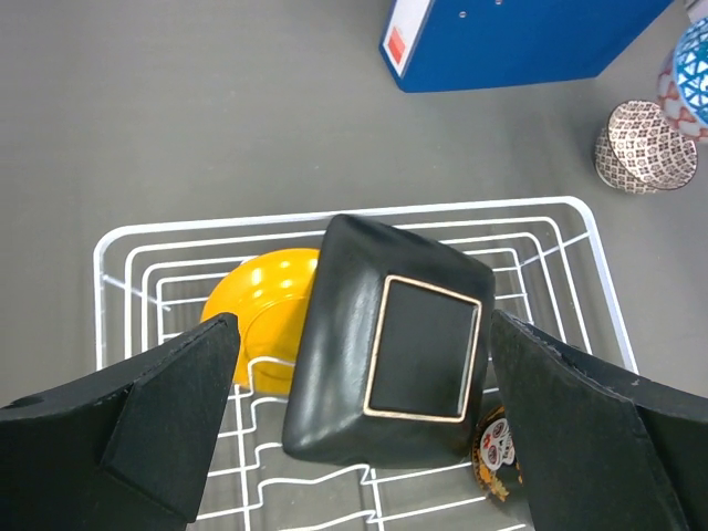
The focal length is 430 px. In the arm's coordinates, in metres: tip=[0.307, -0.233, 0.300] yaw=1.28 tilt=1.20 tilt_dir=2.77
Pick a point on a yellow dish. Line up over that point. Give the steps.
Yellow dish: at (260, 304)
Where the gripper would land: (316, 367)
Error right in the image: about -0.043 m
Error up in the image: about 0.046 m
Image right, in the arm's axes = (cos(yaw), sin(yaw)) = (cos(1.28), sin(1.28)) = (0.287, 0.958)
Image up, in the arm's axes = (-sin(yaw), cos(yaw)) = (-0.958, 0.287)
Move = error right * image right + error up * image up = -0.043 * (0.287, 0.958) + 0.046 * (-0.958, 0.287) = (-0.056, -0.028) m
Target = tip + move = (0.307, -0.233) + (-0.056, -0.028) = (0.251, -0.261) m
Length of the move = sqrt((-0.056)^2 + (-0.028)^2) = 0.063 m
Lined up already (within 0.02 m)? 0.063 >= 0.02, so no
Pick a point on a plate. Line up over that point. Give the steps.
Plate: at (387, 354)
Where the gripper would land: (316, 367)
Error right in the image: about 0.052 m
Error up in the image: about 0.010 m
Image right, in the arm's axes = (cos(yaw), sin(yaw)) = (cos(1.28), sin(1.28)) = (0.287, 0.958)
Image up, in the arm's axes = (-sin(yaw), cos(yaw)) = (-0.958, 0.287)
Move = error right * image right + error up * image up = 0.052 * (0.287, 0.958) + 0.010 * (-0.958, 0.287) = (0.005, 0.053) m
Target = tip + move = (0.307, -0.233) + (0.005, 0.053) = (0.312, -0.180) m
Length of the move = sqrt(0.005^2 + 0.053^2) = 0.053 m
Lined up already (within 0.02 m)? 0.053 >= 0.02, so no
